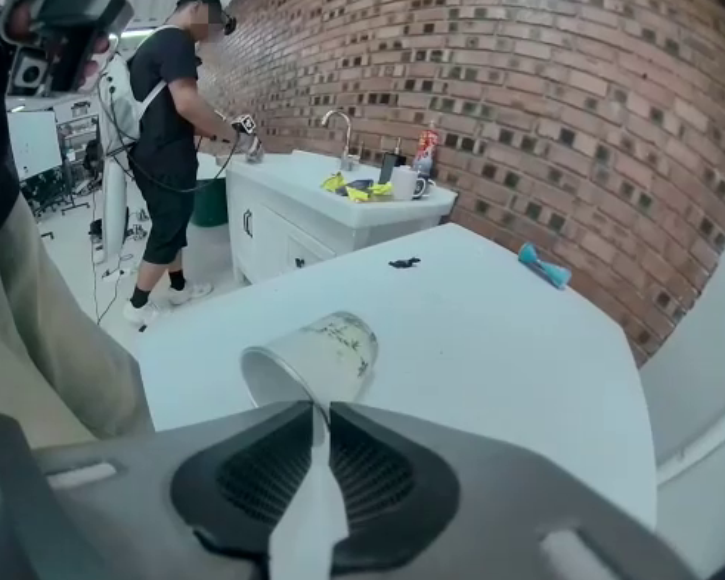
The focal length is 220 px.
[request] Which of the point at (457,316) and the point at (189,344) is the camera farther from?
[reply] The point at (457,316)
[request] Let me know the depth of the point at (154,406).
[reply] 0.110 meters
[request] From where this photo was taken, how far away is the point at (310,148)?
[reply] 1.084 meters
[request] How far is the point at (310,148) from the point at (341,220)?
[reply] 0.915 meters
